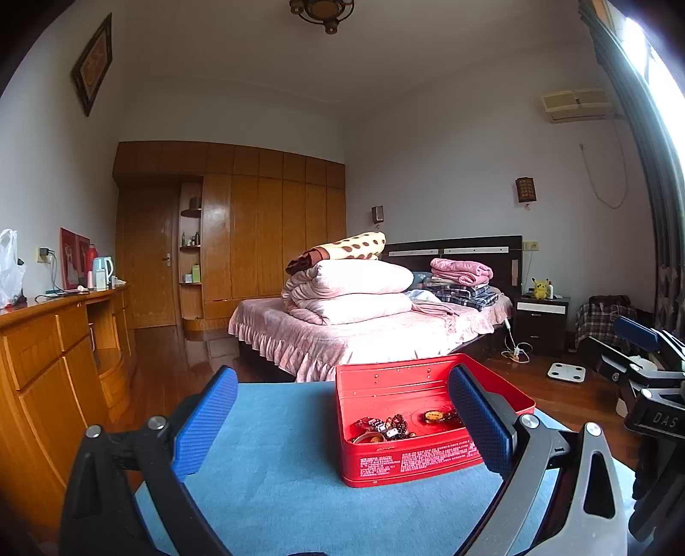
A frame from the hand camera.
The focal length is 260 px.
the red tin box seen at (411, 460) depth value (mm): 229
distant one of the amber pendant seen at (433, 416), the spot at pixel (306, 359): spot at pixel (306, 359)
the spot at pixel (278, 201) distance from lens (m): 3.520
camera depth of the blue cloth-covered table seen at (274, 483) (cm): 23.3
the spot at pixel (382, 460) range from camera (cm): 22.7
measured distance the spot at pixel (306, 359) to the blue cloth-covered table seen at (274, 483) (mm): 966
